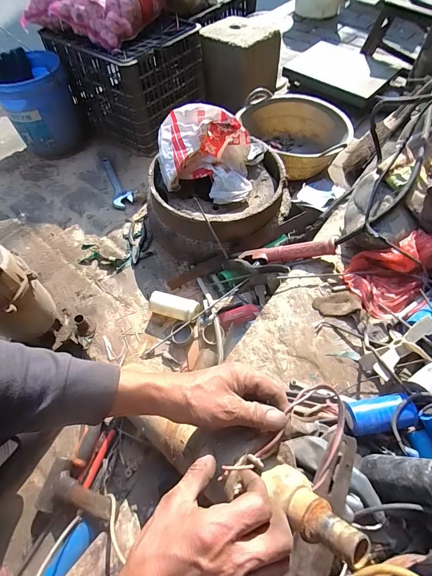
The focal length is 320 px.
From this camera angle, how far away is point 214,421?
0.319m

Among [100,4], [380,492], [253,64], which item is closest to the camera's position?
[380,492]

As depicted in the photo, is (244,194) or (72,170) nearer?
(244,194)

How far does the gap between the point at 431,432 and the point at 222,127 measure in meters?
0.835

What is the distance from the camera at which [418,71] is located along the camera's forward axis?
119.8 cm

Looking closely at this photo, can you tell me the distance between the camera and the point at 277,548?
0.830 ft

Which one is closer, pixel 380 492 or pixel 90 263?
pixel 380 492

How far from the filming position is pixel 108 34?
1064 millimetres

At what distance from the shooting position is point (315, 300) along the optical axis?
67.0 cm

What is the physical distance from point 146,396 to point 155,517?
0.101 metres

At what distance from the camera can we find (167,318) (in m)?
0.843

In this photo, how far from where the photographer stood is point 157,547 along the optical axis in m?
0.250

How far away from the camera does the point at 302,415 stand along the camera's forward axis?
20.94 inches

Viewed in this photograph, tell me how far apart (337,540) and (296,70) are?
5.581 feet

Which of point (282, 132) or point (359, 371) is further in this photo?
point (282, 132)

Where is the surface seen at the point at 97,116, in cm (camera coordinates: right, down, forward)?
(-51.7, -74.9, 139.9)

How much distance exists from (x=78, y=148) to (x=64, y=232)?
18.52 inches

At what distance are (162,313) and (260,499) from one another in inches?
23.84

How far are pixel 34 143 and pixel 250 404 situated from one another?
1.421 m

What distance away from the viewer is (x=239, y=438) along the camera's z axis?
13.96 inches

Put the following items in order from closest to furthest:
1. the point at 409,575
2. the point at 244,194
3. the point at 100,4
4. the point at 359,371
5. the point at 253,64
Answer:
the point at 409,575, the point at 359,371, the point at 244,194, the point at 100,4, the point at 253,64

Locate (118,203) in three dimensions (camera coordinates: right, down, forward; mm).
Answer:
(-333, -291, 1098)

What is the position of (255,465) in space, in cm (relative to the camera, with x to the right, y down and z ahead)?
(3.9, 17.7, 32.0)
